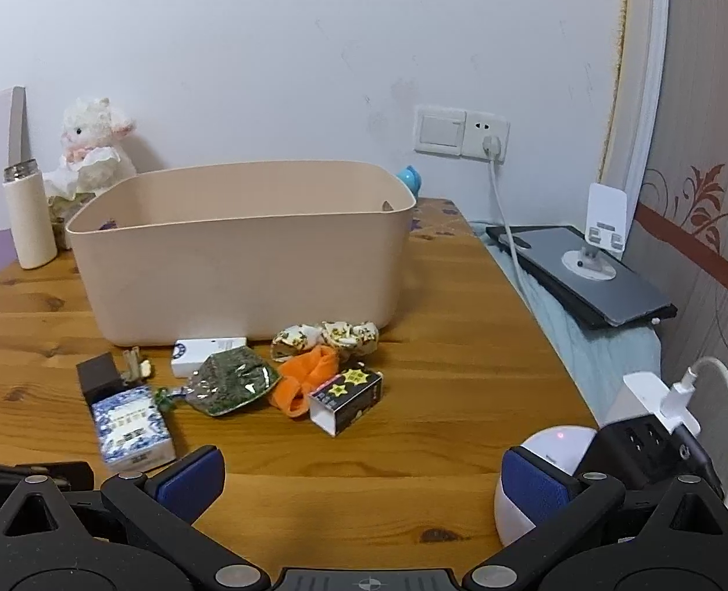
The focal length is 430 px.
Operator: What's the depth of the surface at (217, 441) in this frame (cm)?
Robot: Roughly 26.5cm.
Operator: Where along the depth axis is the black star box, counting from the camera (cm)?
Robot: Its depth is about 27.8cm.
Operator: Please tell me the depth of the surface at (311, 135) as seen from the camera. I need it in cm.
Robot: 73.3cm, roughly.
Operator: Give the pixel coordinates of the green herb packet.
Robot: (232, 382)
